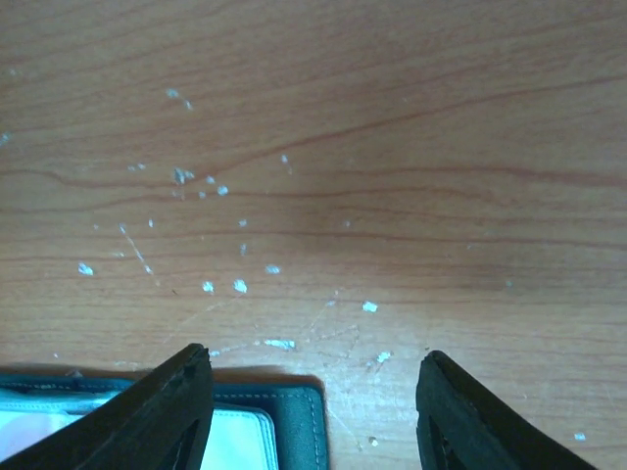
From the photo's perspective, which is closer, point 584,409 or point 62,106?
point 584,409

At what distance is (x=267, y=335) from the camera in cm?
13.5

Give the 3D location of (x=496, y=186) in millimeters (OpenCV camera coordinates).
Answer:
(54, -14, 112)

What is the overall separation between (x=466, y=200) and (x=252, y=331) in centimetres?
8.4

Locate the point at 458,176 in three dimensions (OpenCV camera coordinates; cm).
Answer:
(4.3, -1.7, 11.3)

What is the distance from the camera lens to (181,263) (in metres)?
0.138

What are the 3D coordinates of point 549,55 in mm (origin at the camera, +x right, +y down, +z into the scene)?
(64, -48, 103)

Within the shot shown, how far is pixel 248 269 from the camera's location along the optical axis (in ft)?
0.435

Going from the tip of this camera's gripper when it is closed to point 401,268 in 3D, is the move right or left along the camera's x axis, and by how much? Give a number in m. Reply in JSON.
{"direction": "right", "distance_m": 0.026}

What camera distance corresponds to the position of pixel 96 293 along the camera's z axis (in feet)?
0.485

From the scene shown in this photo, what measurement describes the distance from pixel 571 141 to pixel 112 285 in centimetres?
16.1

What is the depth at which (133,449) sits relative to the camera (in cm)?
5.7

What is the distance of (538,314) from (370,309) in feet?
0.165

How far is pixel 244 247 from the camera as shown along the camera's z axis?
13.2cm

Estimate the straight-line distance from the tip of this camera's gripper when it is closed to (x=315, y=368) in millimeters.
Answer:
41

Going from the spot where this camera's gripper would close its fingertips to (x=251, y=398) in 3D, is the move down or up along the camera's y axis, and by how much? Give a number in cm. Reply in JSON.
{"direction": "down", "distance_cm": 2.7}

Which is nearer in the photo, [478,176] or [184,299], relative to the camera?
[478,176]

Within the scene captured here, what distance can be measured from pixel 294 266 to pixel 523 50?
92mm

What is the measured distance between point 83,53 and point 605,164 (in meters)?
0.169

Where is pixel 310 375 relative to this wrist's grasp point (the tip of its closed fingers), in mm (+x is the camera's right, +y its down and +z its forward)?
(-3, 17, 39)

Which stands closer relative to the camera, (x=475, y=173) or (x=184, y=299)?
(x=475, y=173)

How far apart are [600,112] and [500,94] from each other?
2.6 cm

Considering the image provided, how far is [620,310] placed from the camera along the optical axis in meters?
0.110

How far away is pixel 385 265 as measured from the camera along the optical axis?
4.82 inches

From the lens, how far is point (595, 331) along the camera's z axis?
0.112 metres
